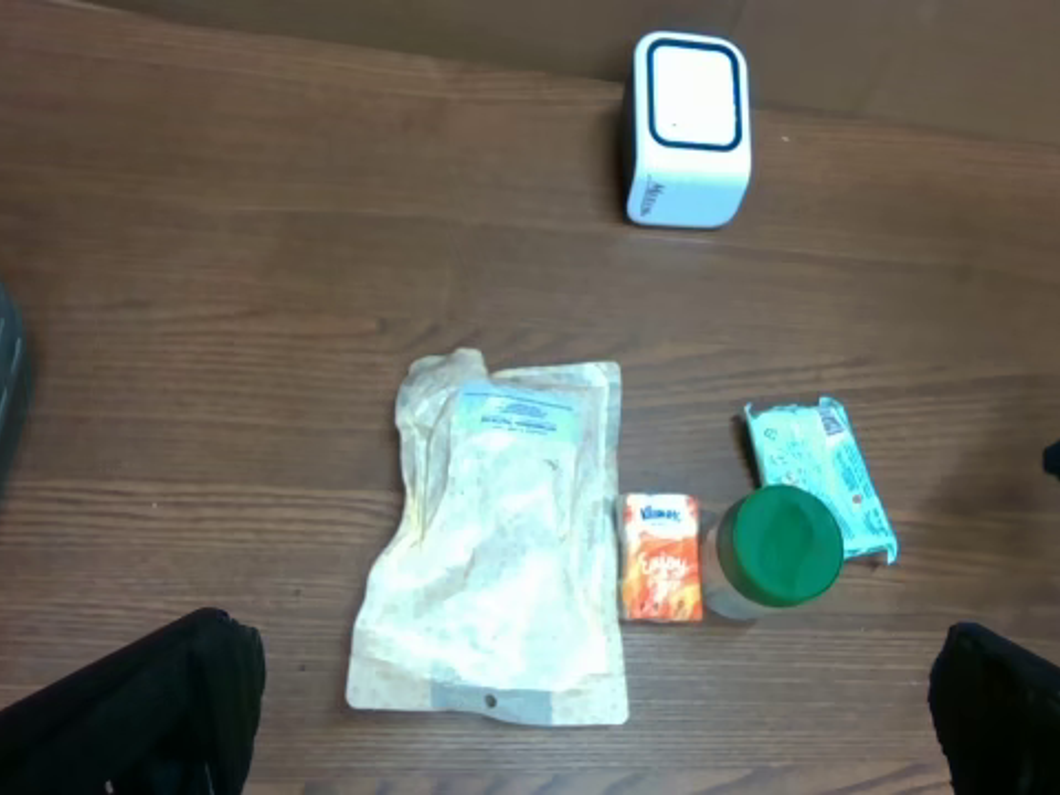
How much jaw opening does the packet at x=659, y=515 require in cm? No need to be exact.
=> 5 cm
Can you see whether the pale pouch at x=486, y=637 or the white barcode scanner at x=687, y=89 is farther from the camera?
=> the white barcode scanner
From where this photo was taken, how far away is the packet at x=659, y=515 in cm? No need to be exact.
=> 44 cm
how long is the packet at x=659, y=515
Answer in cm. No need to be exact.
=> 7 cm
